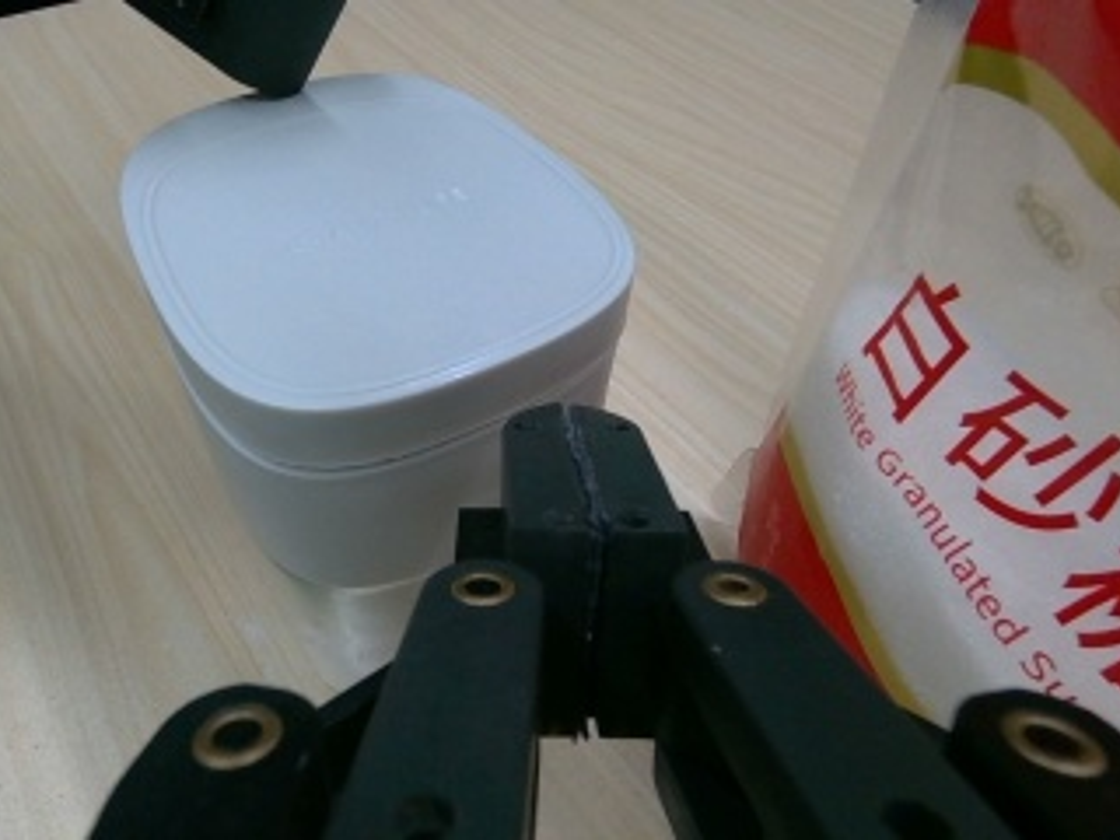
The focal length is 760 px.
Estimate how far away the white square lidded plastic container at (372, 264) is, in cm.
12.2
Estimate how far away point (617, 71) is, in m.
0.396
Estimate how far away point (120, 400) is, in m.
0.245
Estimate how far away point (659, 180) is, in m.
0.336
